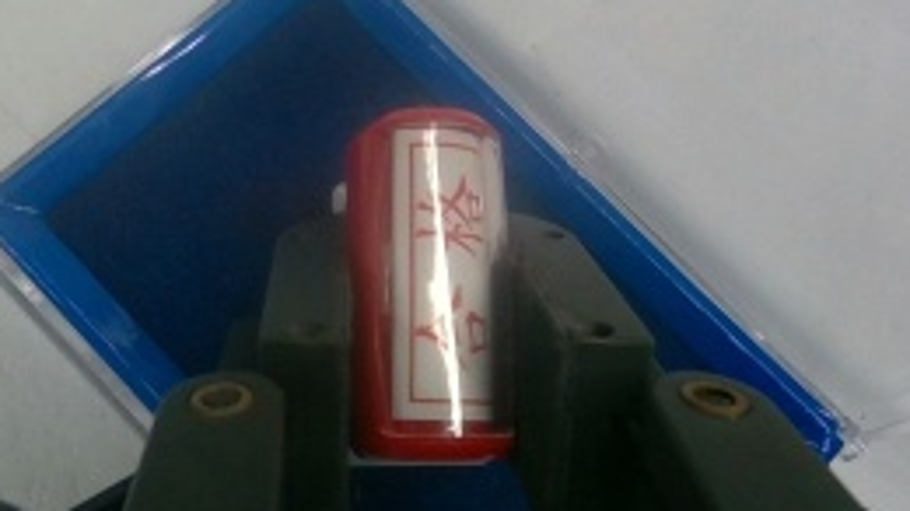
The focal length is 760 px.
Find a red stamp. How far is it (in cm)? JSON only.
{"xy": [428, 278], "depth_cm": 9.2}
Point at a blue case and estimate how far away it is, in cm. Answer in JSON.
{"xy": [138, 253], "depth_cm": 12.8}
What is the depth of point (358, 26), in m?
0.143
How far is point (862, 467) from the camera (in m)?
0.152
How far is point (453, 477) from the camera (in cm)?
12.6
